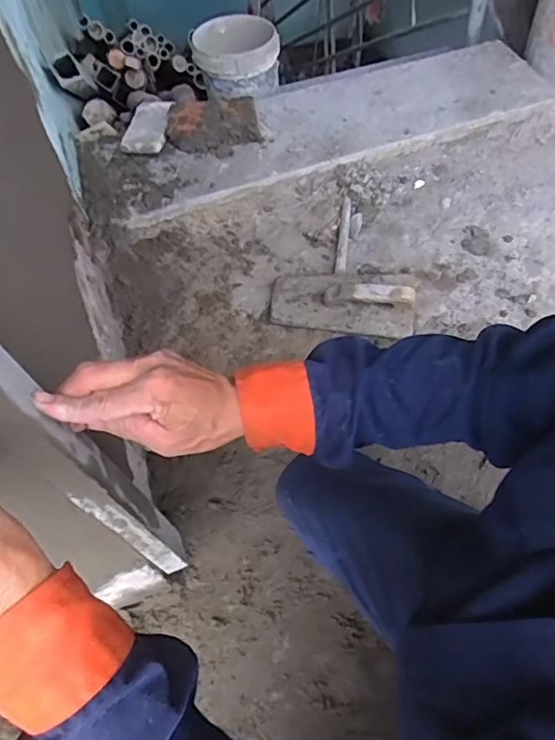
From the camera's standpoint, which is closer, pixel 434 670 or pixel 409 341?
pixel 434 670

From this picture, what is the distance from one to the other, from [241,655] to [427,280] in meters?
0.776

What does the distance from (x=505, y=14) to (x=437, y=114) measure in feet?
2.288

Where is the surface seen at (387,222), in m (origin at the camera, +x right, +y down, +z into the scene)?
(0.247, -0.326, 1.186)

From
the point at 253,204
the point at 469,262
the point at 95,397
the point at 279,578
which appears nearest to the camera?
the point at 95,397

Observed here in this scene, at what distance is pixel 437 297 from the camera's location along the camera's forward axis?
1.069 metres

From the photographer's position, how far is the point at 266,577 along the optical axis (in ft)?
2.662

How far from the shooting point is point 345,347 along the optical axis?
447mm

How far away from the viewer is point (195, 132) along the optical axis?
50.16 inches

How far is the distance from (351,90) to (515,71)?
0.410m

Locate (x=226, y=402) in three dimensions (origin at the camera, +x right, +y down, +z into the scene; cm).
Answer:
(-3.7, 2.5, 41.2)

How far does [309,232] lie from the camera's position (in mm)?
1204

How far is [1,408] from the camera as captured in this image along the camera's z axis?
341 millimetres

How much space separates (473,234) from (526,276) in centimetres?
14.9

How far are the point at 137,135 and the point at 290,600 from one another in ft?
3.569

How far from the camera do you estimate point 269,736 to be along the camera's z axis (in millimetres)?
700

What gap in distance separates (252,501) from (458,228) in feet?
2.425

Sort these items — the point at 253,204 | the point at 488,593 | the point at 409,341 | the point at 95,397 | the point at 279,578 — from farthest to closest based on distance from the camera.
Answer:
the point at 253,204
the point at 279,578
the point at 409,341
the point at 95,397
the point at 488,593

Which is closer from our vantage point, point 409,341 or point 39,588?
point 39,588

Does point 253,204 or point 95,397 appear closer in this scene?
point 95,397

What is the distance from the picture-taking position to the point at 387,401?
16.46 inches

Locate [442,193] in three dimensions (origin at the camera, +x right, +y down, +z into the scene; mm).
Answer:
(385, -409, 1227)

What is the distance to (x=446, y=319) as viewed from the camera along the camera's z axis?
41.11 inches
